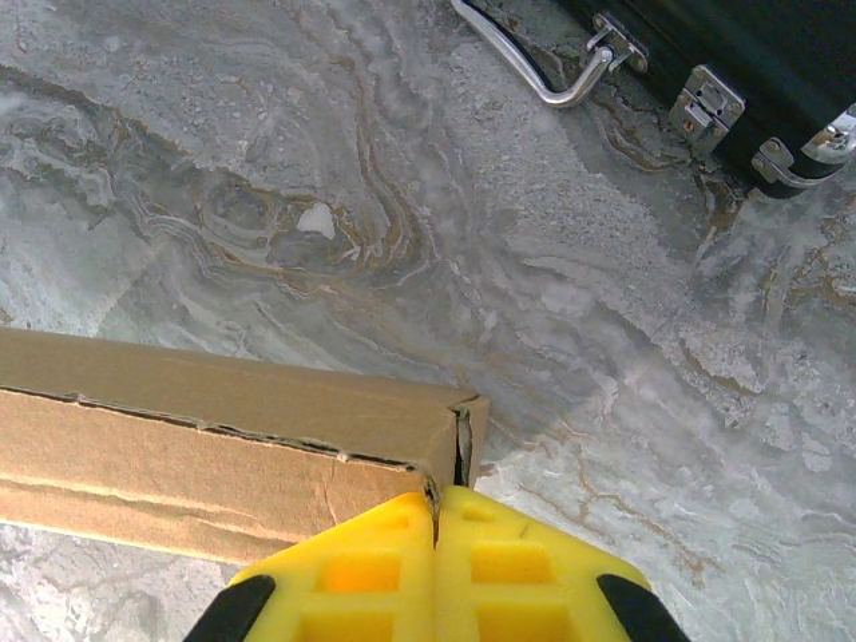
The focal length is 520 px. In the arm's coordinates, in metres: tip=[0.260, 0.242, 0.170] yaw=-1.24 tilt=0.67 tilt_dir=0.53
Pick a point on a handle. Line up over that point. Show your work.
Handle: at (535, 74)
Spot straight below the gripper: (487, 466)
Gap right in the picture ~ 0.032 m
Gap up in the picture ~ 0.190 m
Picture right, in the arm's axes = (cos(yaw), sin(yaw)) = (cos(-1.24), sin(-1.24)) = (0.325, -0.946)
Picture up, in the arm's axes = (-sin(yaw), cos(yaw)) = (0.946, 0.325)
Move = gap right * picture right + gap up * picture up = 0.032 * (0.325, -0.946) + 0.190 * (0.946, 0.325) = (0.190, 0.031) m
Target = tip + move = (0.260, 0.242) + (0.190, 0.031) = (0.450, 0.273) m
Distance to move = sqrt(0.190**2 + 0.031**2) = 0.193 m
Lined up to begin with (within 0.02 m)? 0.193 >= 0.02, so no
